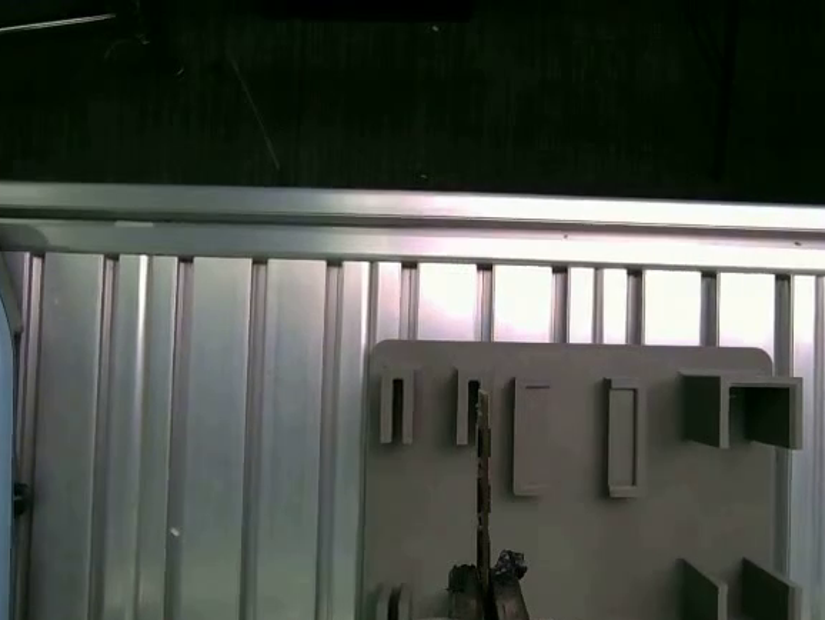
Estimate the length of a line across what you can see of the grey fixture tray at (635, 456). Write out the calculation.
Actual span ≈ 21.0 cm
Opposite edges: (366, 496), (774, 505)
Span in the image = √((774 - 366)² + (505 - 496)²) = 408 px
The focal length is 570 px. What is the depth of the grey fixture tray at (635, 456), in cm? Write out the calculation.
Depth = focal length × actual span / span in the image = 570 × 21.0 / 408 = 29.3 cm
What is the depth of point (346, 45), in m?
1.061
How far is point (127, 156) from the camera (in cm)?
105.2
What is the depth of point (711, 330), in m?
0.297
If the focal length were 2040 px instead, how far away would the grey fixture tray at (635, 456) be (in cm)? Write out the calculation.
Depth = focal length × actual span / span in the image = 2040 × 21.0 / 408 = 105.0 cm
